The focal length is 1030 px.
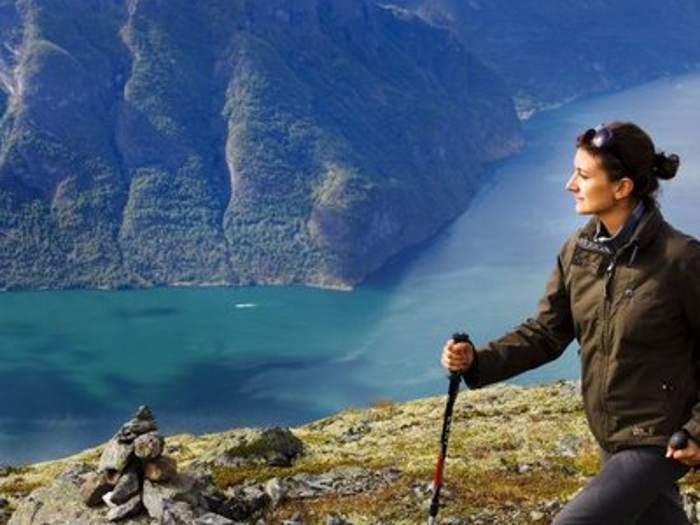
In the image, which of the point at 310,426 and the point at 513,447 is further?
the point at 310,426

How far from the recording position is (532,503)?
58.2 ft

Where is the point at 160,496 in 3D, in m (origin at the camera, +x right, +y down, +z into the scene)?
(-3.05, 3.76, 16.25)

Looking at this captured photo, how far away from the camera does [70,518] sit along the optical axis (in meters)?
16.6

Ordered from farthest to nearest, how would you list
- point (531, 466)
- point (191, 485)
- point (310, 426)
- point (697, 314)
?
point (310, 426)
point (531, 466)
point (191, 485)
point (697, 314)

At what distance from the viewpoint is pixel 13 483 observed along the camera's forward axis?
26.5 meters

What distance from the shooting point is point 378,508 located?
17.8 m

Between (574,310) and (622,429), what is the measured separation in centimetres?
122

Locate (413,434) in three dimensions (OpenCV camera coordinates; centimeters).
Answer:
(168, 465, 2779)

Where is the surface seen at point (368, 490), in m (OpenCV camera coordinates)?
(0.32, 4.26, 19.16)

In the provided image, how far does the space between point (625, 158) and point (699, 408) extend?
7.57 feet

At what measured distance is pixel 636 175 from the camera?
9489 millimetres

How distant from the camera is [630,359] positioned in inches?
374

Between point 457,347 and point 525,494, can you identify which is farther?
point 525,494

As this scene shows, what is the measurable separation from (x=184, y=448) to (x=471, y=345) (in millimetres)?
20439

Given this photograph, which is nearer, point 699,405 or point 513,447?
point 699,405

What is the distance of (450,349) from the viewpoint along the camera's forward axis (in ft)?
33.6

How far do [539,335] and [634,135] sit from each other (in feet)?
7.46

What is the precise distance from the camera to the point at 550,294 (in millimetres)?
10364

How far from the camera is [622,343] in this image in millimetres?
9493

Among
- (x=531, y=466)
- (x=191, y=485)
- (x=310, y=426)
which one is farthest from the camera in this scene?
(x=310, y=426)

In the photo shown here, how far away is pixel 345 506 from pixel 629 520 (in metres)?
8.90

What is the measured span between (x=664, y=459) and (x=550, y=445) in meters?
13.9
